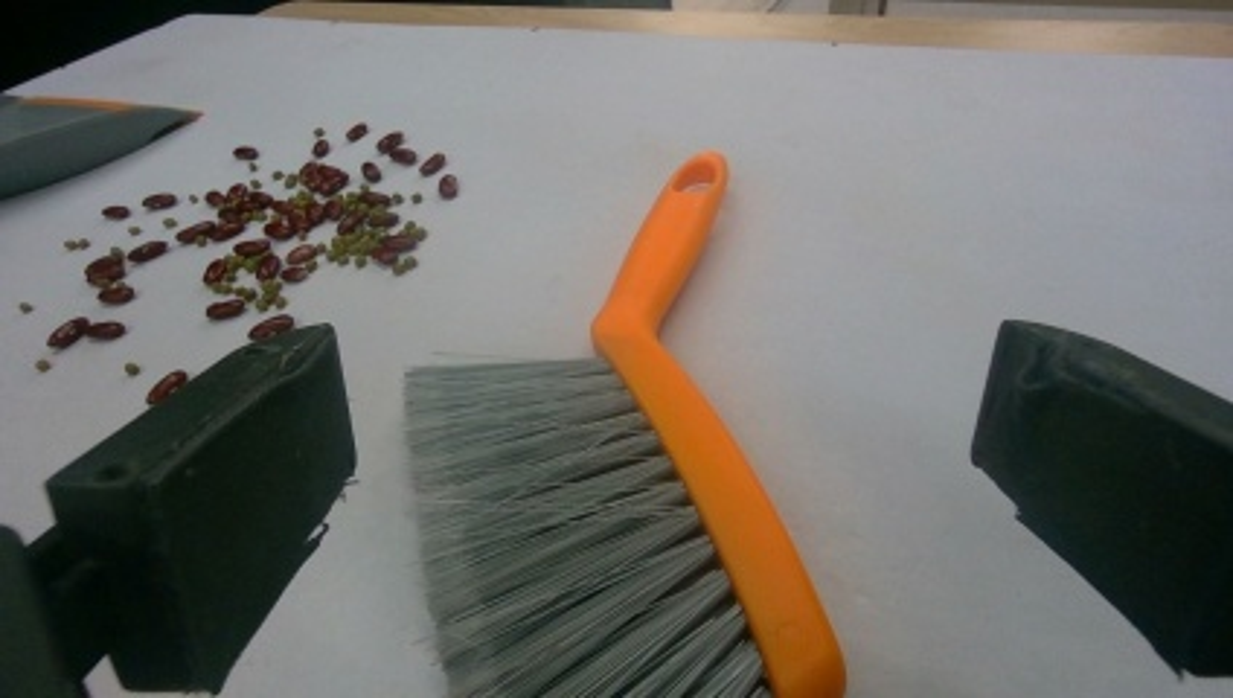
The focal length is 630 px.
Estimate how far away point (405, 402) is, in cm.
18.1
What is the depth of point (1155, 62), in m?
0.287
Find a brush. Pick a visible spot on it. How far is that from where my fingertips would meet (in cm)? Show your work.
Where the fingertips would meet: at (665, 397), depth ≈ 11.2 cm
Brush: at (617, 586), depth ≈ 13.4 cm
Ahead = object depth - fingertip depth = 13.4 - 11.2 = 2.2 cm
Right of the fingertips ≈ -0.8 cm
Down from the fingertips ≈ 4.2 cm
Distance = √(ahead² + right² + down²) = √(2.2² + (-0.8)² + 4.2²) = 4.8 cm
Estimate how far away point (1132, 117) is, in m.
0.257
